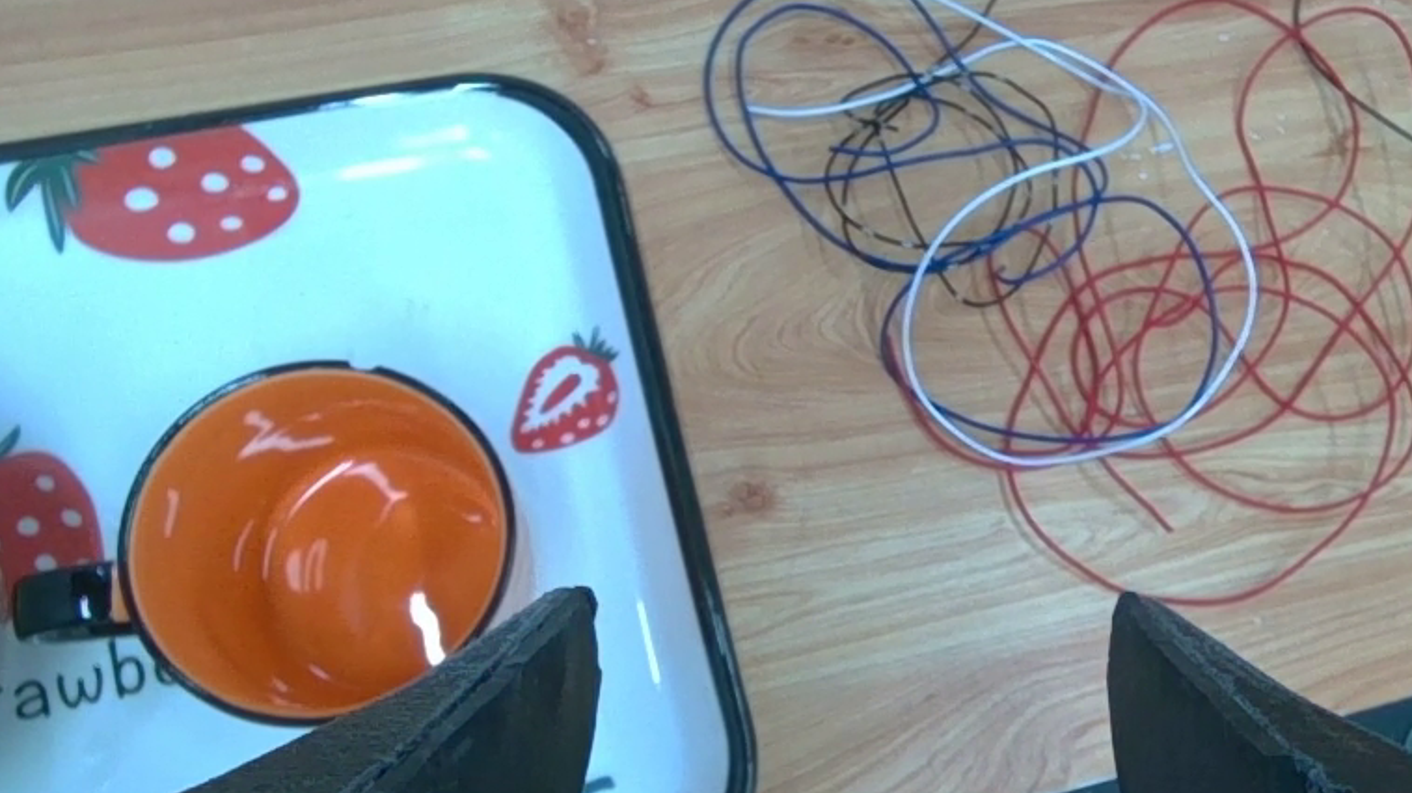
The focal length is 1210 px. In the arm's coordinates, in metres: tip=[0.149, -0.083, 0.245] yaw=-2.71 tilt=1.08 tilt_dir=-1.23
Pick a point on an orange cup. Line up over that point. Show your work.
Orange cup: pixel (313, 535)
Going straight down, the gripper lands at: (737, 682)
Offset right in the image ~ -0.123 m
Offset up in the image ~ 0.040 m
Image right, in the arm's axes = (cos(yaw), sin(yaw)) = (cos(-2.71), sin(-2.71)) = (-0.908, -0.418)
Image up, in the arm's axes = (-sin(yaw), cos(yaw)) = (0.418, -0.908)
Move = offset right * image right + offset up * image up = -0.123 * (-0.908, -0.418) + 0.040 * (0.418, -0.908) = (0.128, 0.015) m
Goal = tip + move = (0.149, -0.083) + (0.128, 0.015) = (0.277, -0.068) m
Distance to move = sqrt(0.128**2 + 0.015**2) = 0.129 m
Lined up before the move (within 0.02 m)? 0.129 >= 0.02, so no
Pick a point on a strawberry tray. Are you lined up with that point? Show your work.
Strawberry tray: pixel (658, 436)
Going straight down, the gripper lands at: (737, 682)
Offset right in the image ~ -0.027 m
Offset up in the image ~ 0.076 m
Image right, in the arm's axes = (cos(yaw), sin(yaw)) = (cos(-2.71), sin(-2.71)) = (-0.908, -0.418)
Image up, in the arm's axes = (-sin(yaw), cos(yaw)) = (0.418, -0.908)
Move = offset right * image right + offset up * image up = -0.027 * (-0.908, -0.418) + 0.076 * (0.418, -0.908) = (0.056, -0.058) m
Goal = tip + move = (0.149, -0.083) + (0.056, -0.058) = (0.205, -0.141) m
Distance to move = sqrt(0.056**2 + (-0.058)**2) = 0.081 m
Lined up (within 0.02 m)? 0.081 >= 0.02, so no
